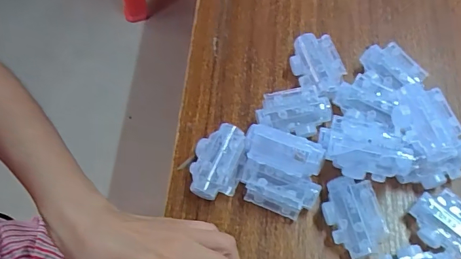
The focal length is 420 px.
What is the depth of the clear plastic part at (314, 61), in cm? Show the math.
Endpoints: (327, 34), (327, 96)
Physical size ~ 6.5 cm
Size in the image = 96 - 34 = 62 px
Distance = focal length * physical size / size in the image = 420 * 6.5 / 62 = 44.0 cm
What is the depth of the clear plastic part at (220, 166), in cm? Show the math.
Endpoints: (225, 123), (208, 200)
Physical size ~ 7.3 cm
Size in the image = sqrt((225 - 208)**2 + (200 - 123)**2) = 79 px
Distance = focal length * physical size / size in the image = 420 * 7.3 / 79 = 38.8 cm
